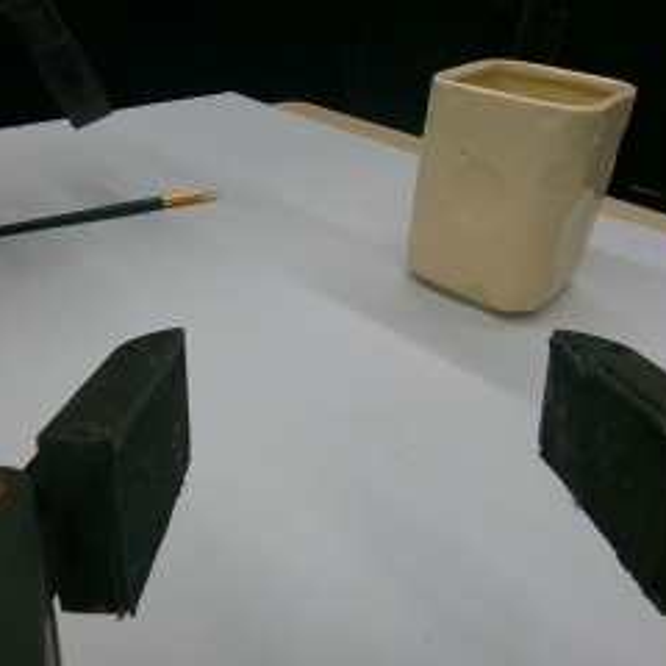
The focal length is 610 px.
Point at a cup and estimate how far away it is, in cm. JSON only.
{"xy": [525, 120], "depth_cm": 26.0}
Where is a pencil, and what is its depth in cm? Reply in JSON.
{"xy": [187, 198], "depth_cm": 41.7}
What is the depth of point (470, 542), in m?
0.201
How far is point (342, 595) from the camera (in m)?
0.183
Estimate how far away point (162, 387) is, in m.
0.083
